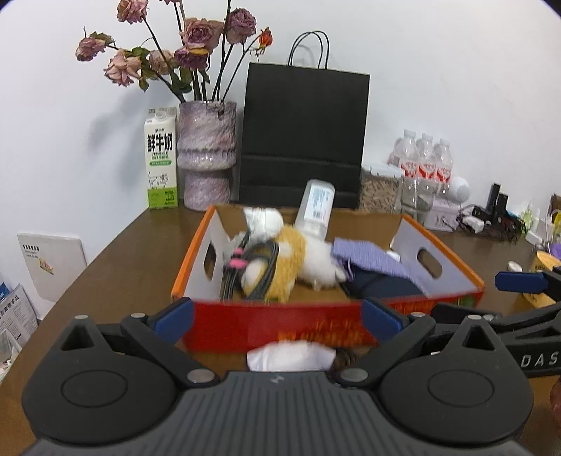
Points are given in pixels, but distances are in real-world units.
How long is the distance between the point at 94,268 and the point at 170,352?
36.7cm

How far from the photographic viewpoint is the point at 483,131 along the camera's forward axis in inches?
23.06

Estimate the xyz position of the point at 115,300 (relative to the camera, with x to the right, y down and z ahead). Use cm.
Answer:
(-20.7, 8.4, 27.8)

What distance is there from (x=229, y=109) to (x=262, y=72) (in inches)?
4.10

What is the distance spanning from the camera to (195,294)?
23.1 centimetres

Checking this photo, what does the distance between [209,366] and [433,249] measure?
0.331m

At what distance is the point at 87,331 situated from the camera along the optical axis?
0.071 m

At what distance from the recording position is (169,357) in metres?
0.066

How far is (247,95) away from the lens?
472mm

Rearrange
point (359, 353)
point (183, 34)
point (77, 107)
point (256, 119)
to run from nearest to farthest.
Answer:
point (359, 353), point (183, 34), point (256, 119), point (77, 107)

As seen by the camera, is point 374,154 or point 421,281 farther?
point 374,154

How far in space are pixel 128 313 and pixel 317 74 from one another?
52.6cm

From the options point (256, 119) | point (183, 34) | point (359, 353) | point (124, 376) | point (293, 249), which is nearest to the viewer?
point (124, 376)

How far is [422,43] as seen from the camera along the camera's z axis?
19.22 inches

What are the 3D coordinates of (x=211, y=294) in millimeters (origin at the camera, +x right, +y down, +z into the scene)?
(-73, 65, 273)

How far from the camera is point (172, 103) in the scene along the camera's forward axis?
1.848 feet

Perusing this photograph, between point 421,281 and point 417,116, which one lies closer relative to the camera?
point 421,281

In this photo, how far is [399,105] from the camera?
1.877ft

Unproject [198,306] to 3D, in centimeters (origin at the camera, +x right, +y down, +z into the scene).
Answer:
(-6.3, 5.6, 19.6)

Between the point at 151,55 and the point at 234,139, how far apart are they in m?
0.276

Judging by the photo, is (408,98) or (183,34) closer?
(183,34)

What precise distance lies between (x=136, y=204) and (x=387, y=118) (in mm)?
725

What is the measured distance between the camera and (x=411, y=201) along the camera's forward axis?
55.9cm
